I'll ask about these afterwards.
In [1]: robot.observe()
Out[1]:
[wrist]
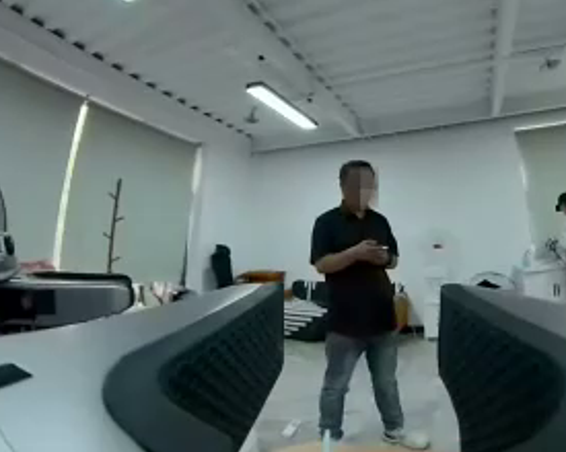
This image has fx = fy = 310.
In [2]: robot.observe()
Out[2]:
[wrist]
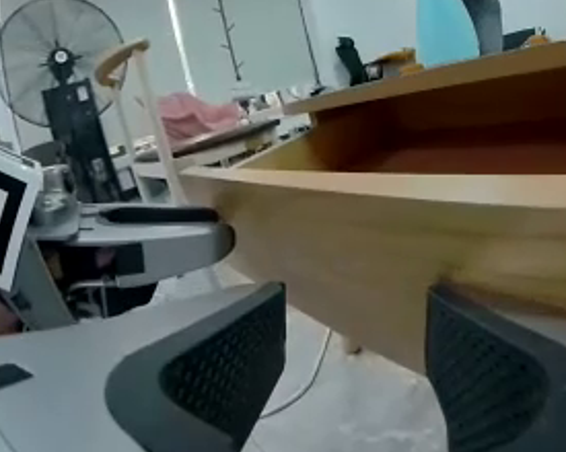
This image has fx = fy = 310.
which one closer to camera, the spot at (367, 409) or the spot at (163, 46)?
the spot at (367, 409)

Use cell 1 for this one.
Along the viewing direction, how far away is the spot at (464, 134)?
3.41 m

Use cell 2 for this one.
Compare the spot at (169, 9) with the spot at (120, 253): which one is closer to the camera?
the spot at (120, 253)

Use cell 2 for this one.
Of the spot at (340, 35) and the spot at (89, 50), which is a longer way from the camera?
the spot at (340, 35)

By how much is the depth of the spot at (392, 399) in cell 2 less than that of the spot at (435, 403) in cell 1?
1.49 m

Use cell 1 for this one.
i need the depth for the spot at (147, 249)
3.80 m

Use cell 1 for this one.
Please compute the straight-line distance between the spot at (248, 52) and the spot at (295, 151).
2.22 m

